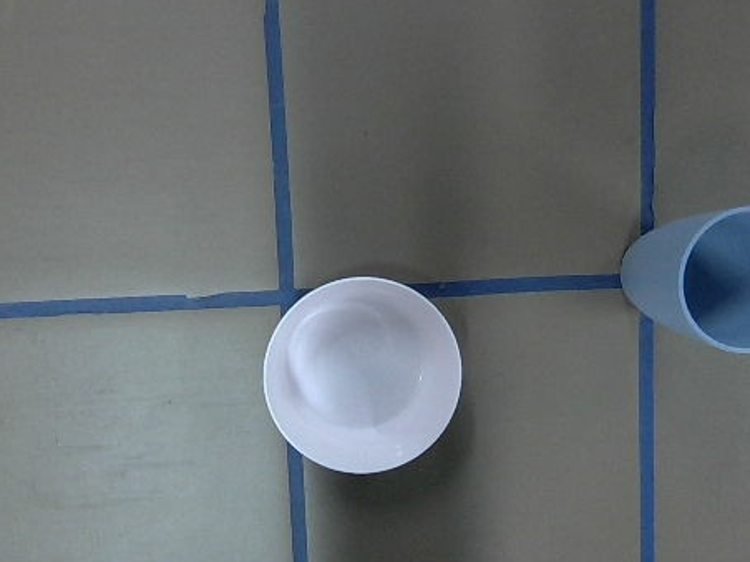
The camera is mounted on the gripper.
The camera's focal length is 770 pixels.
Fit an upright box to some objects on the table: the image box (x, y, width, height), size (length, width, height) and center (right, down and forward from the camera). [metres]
white plate: [264, 277, 197, 197]; [0.118, 0.117, 0.034]; [-0.009, 0.058, 0.485] m

